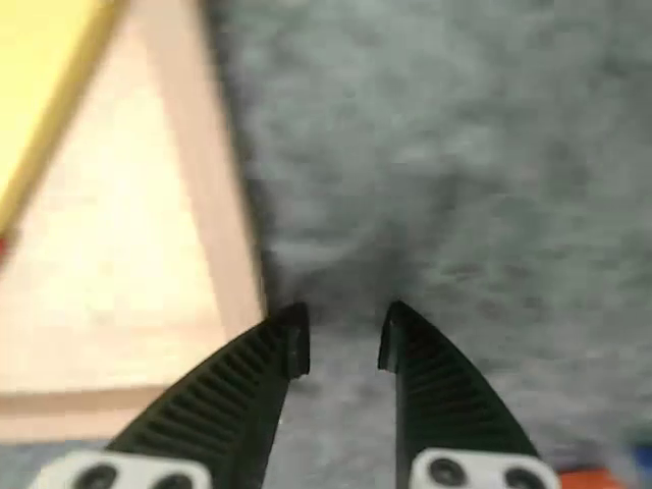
the surface at (x=147, y=328) z distance from camera: 123 mm
depth excess of the surface at (x=528, y=414) over the surface at (x=586, y=57): 40 mm
the surface at (x=47, y=255) camera range: 113 mm
the surface at (x=192, y=102) range from camera: 96 mm
camera-to-surface at (x=107, y=230) distance: 112 mm
